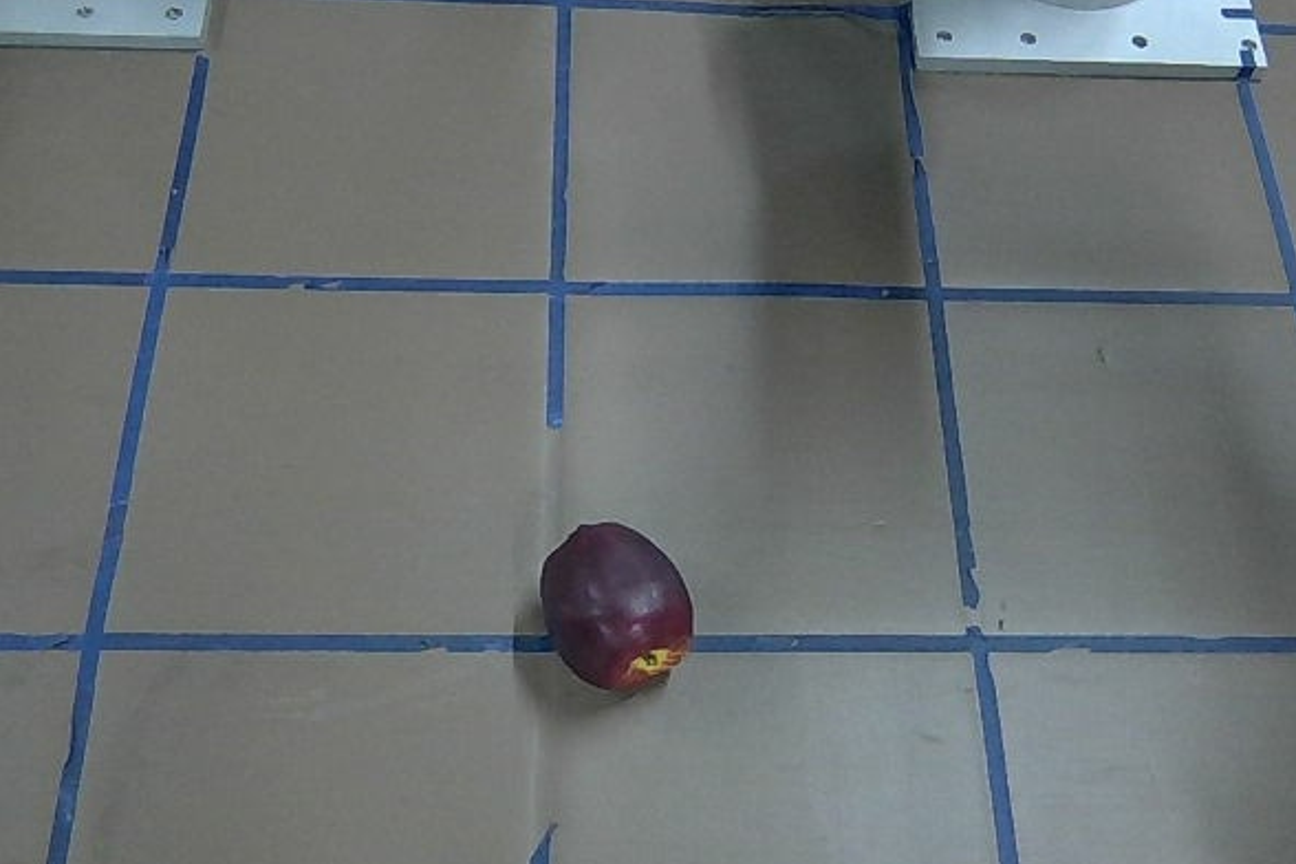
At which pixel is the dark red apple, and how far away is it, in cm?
(618, 609), 79.3 cm
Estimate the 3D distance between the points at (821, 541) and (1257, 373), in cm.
30.5
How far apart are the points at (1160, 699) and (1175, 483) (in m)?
0.138
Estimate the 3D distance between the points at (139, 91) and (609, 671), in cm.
53.5
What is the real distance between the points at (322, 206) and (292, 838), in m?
0.409
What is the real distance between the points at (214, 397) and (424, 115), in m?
0.248
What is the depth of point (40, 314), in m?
0.943
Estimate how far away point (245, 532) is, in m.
0.877
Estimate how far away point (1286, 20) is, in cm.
111.4
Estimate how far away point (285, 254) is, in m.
0.978
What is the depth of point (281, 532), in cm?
87.6
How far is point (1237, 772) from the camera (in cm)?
83.3
